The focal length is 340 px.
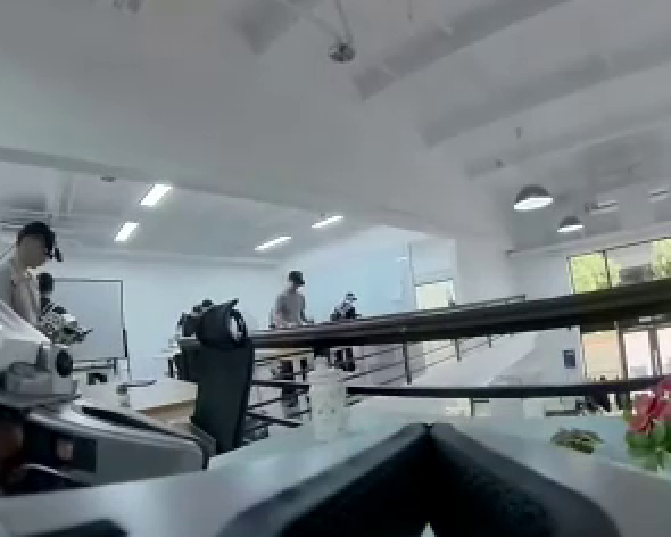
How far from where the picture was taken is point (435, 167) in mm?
5029

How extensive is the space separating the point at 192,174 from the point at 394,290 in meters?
3.77

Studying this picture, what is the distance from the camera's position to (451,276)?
5400mm

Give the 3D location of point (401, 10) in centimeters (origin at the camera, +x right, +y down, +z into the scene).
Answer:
(46.9, -235.6, 264.5)

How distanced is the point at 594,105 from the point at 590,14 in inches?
62.74

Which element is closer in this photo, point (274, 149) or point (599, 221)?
point (274, 149)

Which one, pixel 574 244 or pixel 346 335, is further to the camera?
pixel 574 244

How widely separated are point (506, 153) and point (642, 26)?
276.7 cm

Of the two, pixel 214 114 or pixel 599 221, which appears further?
pixel 599 221

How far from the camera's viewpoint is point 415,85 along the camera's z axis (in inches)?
144.47

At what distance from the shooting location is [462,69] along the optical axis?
333.2cm

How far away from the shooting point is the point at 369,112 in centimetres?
414.1

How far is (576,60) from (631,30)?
2.390 feet

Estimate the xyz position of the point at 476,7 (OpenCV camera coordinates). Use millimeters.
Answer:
(1173, -2468, 2533)

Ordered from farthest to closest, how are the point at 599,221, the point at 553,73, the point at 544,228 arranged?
the point at 544,228, the point at 599,221, the point at 553,73

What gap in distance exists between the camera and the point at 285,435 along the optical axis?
879 mm

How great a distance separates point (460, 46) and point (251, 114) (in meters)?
2.15

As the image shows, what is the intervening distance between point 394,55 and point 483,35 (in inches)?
38.14

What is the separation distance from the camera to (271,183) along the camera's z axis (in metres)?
3.28

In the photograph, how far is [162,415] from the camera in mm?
1424

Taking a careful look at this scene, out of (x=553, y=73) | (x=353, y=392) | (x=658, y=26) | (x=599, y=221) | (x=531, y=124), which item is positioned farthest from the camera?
(x=599, y=221)

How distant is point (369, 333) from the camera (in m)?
1.15

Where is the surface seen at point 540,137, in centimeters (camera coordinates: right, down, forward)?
(298.8, -200.6, 431.2)
